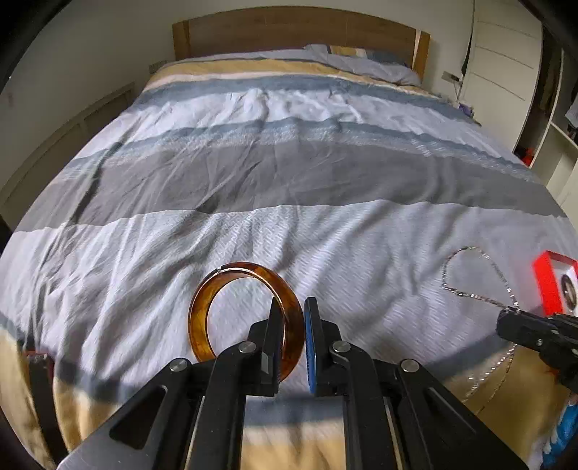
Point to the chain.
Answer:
[469, 274]

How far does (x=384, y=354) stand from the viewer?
14.5 centimetres

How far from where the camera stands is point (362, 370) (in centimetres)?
6.6

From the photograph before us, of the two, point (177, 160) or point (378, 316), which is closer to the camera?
point (378, 316)

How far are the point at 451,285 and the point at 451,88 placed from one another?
2.13m

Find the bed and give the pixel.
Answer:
(274, 444)

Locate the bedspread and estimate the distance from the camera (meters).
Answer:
(289, 173), 0.274 meters

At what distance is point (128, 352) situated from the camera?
129mm

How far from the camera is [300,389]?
0.429ft

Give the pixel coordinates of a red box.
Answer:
[551, 282]

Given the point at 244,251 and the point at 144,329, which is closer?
the point at 144,329

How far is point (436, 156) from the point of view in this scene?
13.94 inches

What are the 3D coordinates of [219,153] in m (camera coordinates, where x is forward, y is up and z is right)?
(0.308, 0.142, -0.113)

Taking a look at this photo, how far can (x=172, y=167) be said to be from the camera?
0.28 m

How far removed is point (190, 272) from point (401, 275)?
0.19 meters

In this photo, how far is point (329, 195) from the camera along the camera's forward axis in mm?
249

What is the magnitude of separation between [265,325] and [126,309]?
146mm

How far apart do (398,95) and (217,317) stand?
1.03 m

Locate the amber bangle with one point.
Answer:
[202, 307]

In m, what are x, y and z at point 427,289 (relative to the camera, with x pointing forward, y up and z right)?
(0.178, -0.041, 0.125)

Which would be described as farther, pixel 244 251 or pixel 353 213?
pixel 353 213

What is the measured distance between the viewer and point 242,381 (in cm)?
6.5
